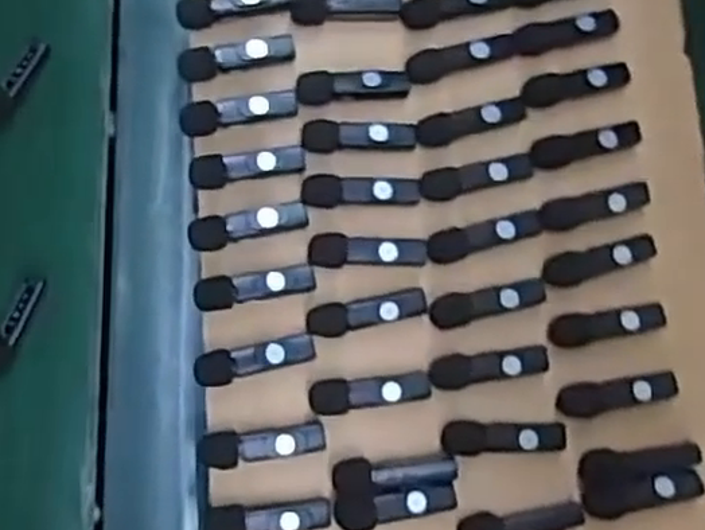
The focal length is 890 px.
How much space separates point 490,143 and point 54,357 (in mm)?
299

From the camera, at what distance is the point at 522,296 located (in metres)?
0.509

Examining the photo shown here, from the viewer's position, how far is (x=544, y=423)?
50.6cm

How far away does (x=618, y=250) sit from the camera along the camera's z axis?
0.520m

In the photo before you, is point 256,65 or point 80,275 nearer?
point 256,65

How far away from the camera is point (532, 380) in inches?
19.93

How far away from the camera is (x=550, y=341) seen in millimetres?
511

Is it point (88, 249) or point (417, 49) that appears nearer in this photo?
point (417, 49)

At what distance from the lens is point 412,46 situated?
1.699 feet

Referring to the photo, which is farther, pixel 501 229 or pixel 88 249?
pixel 88 249

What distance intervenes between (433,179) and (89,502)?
0.932ft

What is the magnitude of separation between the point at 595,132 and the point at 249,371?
0.789 feet

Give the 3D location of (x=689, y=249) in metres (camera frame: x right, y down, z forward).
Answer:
(0.189, -0.010, 0.532)

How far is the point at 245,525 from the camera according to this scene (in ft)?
1.524

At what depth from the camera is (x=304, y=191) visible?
1.623 ft

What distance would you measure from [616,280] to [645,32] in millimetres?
149

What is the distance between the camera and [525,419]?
19.83 inches

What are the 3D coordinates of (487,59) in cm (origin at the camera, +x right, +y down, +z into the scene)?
(7.7, -11.9, 52.2)

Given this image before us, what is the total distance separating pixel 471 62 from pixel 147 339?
0.876 ft

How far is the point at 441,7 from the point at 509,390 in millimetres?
221

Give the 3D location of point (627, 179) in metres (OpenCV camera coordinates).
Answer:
(0.155, -0.050, 0.530)
